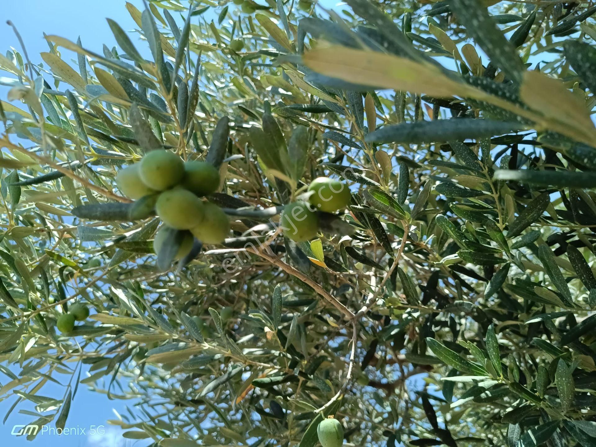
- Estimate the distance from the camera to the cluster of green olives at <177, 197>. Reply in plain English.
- Maybe 0.218 m.
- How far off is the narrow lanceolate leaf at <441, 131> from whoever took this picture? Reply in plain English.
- Maybe 0.199 m.
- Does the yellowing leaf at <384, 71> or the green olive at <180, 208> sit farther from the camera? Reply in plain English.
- Farther: the green olive
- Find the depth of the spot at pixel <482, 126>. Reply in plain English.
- That's 0.197 m.
